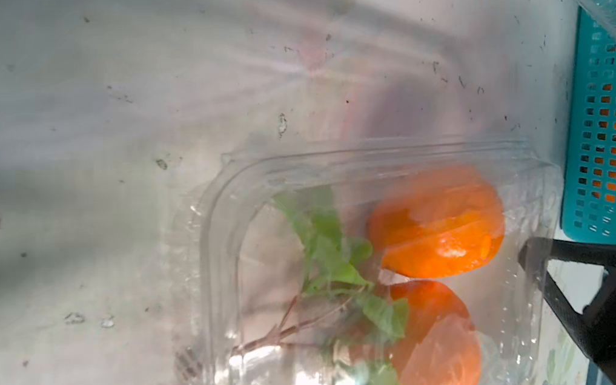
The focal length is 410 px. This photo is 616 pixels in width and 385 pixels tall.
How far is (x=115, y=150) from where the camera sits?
0.130 meters

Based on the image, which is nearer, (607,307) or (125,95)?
(125,95)

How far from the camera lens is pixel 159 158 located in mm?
138

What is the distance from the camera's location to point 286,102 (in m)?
0.163

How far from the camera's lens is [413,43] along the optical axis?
0.203 metres

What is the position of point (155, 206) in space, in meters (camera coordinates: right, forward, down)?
(-0.047, 0.141, 0.004)

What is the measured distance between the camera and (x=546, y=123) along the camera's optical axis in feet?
1.099

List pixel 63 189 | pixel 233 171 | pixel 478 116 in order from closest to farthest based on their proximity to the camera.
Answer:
pixel 63 189 < pixel 233 171 < pixel 478 116

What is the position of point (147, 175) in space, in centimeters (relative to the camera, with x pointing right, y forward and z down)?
(-4.9, 13.7, -0.6)

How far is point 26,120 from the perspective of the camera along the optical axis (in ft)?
0.384

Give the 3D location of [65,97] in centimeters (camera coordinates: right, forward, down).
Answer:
(-6.4, 12.1, -2.5)

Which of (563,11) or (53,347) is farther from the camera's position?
(563,11)

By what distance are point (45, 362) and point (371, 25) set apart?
164 mm

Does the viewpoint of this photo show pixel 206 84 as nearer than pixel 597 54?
Yes

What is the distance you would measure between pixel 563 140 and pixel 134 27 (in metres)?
0.392

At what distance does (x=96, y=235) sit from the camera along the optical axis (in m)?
0.132

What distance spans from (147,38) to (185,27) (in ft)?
0.040

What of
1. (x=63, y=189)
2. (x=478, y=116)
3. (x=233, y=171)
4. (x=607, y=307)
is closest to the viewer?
(x=63, y=189)

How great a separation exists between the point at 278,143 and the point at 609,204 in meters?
0.352

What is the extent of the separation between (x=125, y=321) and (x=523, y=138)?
0.979 ft

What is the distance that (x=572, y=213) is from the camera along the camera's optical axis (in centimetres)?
38.3

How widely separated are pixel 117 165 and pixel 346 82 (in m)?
0.096

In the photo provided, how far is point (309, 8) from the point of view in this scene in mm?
161
